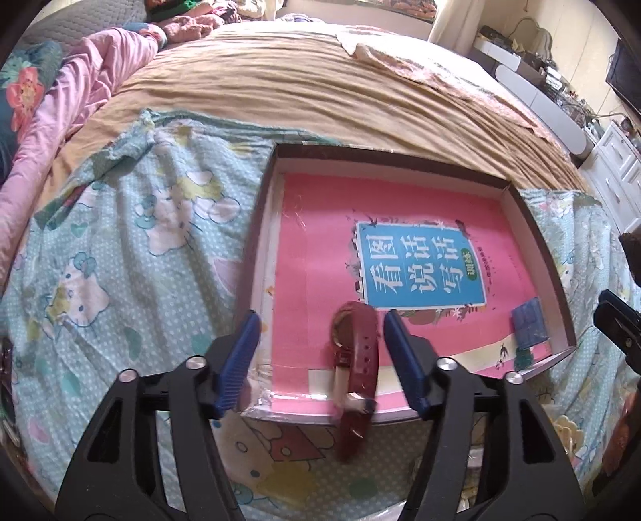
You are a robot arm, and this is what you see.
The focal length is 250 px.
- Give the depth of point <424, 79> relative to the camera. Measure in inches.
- Close to 18.2 in.
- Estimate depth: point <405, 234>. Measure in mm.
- Its depth is about 217 mm.
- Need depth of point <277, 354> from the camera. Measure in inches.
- Depth: 6.1 in.
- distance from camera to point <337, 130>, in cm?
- Depth: 30.3 cm.
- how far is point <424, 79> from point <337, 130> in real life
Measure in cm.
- Around 39.4 cm, point to point.
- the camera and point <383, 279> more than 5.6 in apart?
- yep
